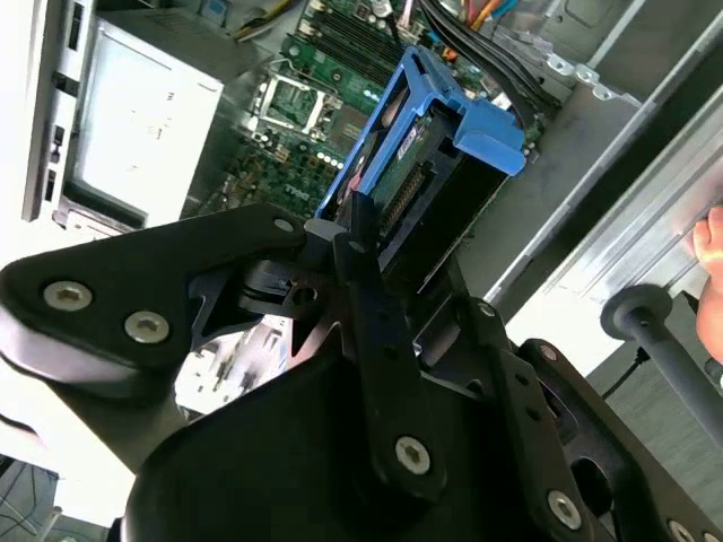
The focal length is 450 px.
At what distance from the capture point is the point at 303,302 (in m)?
0.112

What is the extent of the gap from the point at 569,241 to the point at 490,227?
0.130 meters

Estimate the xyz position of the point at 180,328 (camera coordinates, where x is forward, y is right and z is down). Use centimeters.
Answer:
(7.1, -2.9, 0.9)

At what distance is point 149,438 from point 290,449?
21mm

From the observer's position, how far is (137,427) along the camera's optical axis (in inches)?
2.57

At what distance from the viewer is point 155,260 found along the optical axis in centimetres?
8.1

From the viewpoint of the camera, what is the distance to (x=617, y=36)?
385 millimetres

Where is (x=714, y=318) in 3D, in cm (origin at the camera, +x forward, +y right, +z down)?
(56.9, 45.6, 6.5)

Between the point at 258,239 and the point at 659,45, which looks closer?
the point at 258,239

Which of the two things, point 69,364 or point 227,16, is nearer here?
point 69,364

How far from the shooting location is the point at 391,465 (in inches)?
2.42

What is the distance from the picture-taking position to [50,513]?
2.076 meters

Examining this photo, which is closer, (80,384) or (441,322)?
(80,384)

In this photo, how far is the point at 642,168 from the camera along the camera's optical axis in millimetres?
279

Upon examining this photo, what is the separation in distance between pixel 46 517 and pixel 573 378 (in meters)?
2.776

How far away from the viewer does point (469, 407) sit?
87 mm

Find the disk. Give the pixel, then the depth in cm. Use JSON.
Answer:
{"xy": [420, 140], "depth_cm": 13.4}

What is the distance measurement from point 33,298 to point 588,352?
63.0 centimetres
